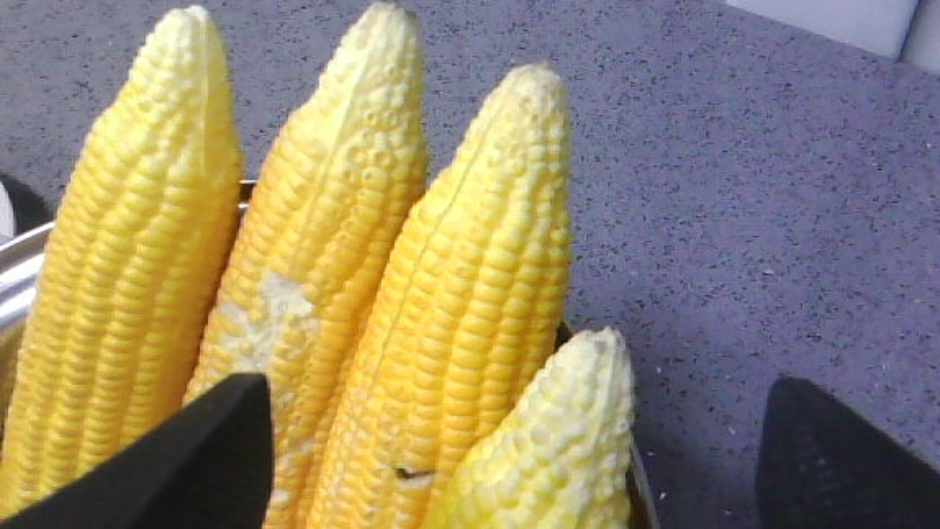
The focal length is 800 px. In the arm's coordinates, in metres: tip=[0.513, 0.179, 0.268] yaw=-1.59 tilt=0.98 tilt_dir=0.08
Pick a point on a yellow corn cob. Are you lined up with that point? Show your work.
Yellow corn cob: at (140, 241)
Where the gripper would land if lowered vertically: (538, 490)
Error right in the image ≈ -0.098 m
Error up in the image ≈ 0.066 m
Image right, in the arm's axes = (cos(yaw), sin(yaw)) = (cos(-1.59), sin(-1.59)) = (-0.019, -1.000)
Image up, in the arm's axes = (-sin(yaw), cos(yaw)) = (1.000, -0.019)
Move = error right * image right + error up * image up = -0.098 * (-0.019, -1.000) + 0.066 * (1.000, -0.019) = (0.068, 0.097) m
Target = tip + move = (0.513, 0.179) + (0.068, 0.097) = (0.581, 0.276) m
Length of the move = sqrt(0.068^2 + 0.097^2) = 0.118 m
Lined up (within 0.02 m)? 0.118 >= 0.02, so no
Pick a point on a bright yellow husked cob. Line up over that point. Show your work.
Bright yellow husked cob: at (344, 169)
Where the gripper would land if lowered vertically: (538, 490)
Error right in the image ≈ -0.045 m
Error up in the image ≈ 0.077 m
Image right, in the arm's axes = (cos(yaw), sin(yaw)) = (cos(-1.59), sin(-1.59)) = (-0.019, -1.000)
Image up, in the arm's axes = (-sin(yaw), cos(yaw)) = (1.000, -0.019)
Move = error right * image right + error up * image up = -0.045 * (-0.019, -1.000) + 0.077 * (1.000, -0.019) = (0.078, 0.044) m
Target = tip + move = (0.513, 0.179) + (0.078, 0.044) = (0.591, 0.223) m
Length of the move = sqrt(0.078^2 + 0.044^2) = 0.090 m
Lined up before the move (within 0.02 m)? 0.090 >= 0.02, so no
